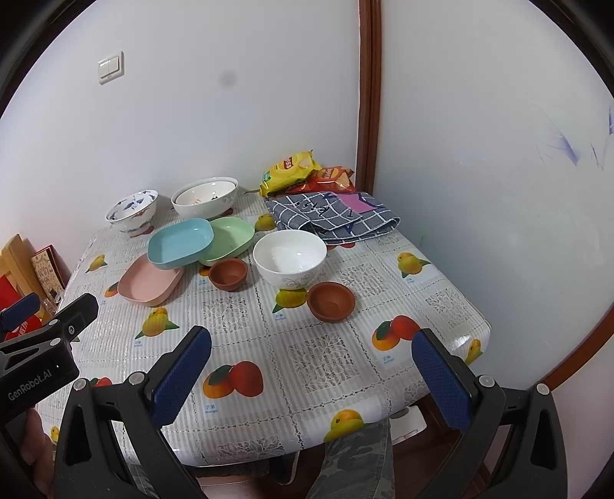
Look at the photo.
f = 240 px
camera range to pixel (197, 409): 9.3in
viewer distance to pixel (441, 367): 3.0in
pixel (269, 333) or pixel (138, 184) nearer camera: pixel (269, 333)
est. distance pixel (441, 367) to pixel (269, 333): 11.4in
